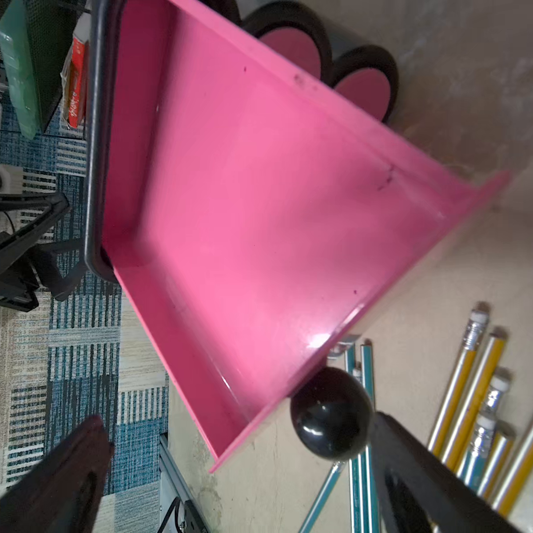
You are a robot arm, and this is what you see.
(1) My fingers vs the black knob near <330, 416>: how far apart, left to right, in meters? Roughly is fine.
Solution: 0.03 m to the right
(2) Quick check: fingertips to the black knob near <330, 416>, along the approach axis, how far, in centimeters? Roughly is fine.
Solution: 1 cm
